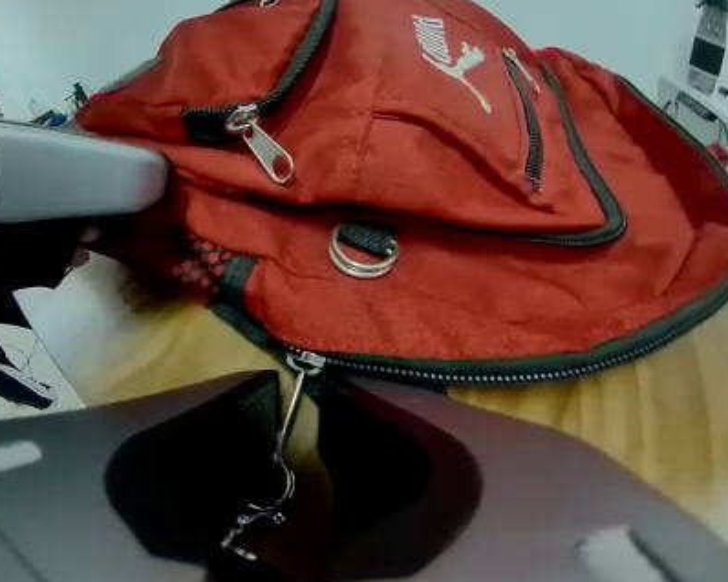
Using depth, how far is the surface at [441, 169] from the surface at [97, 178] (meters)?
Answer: 0.139m
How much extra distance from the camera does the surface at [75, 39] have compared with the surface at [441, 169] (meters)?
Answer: 0.493m
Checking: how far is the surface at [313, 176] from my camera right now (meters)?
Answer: 0.111m
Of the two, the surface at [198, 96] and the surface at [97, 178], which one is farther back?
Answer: The surface at [198, 96]
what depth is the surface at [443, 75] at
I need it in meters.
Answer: 0.122m
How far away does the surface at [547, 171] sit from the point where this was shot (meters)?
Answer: 0.143m
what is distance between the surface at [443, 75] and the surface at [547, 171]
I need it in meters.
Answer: 0.080m
